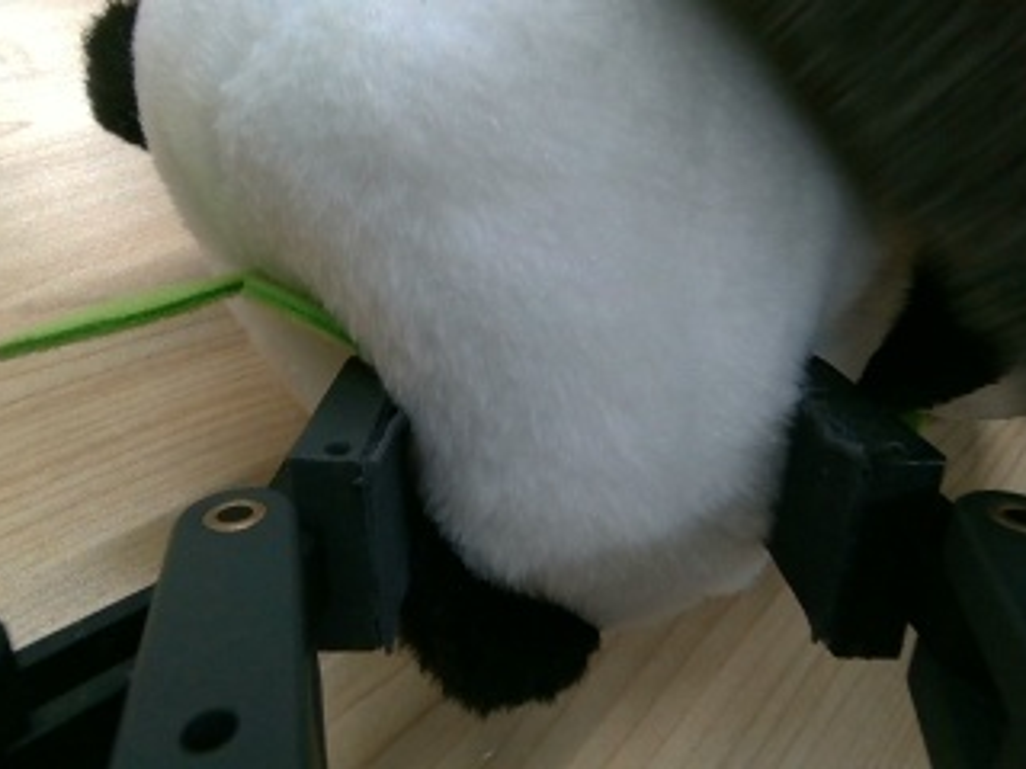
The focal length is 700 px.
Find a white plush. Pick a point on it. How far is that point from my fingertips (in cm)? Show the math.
Where the fingertips would meet: pixel (572, 397), depth: about 11.2 cm
White plush: pixel (530, 177), depth: about 8.6 cm
Forward = object depth - fingertip depth = 8.6 - 11.2 = -2.6 cm
Right of the fingertips: about -0.7 cm
Down from the fingertips: about -2.8 cm
Straight-line distance = sqrt(forward^2 + right^2 + down^2) = sqrt((-2.6)^2 + (-0.7)^2 + (-2.8)^2) = 3.9 cm
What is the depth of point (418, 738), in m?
0.123
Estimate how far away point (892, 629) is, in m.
0.076
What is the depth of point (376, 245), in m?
0.089
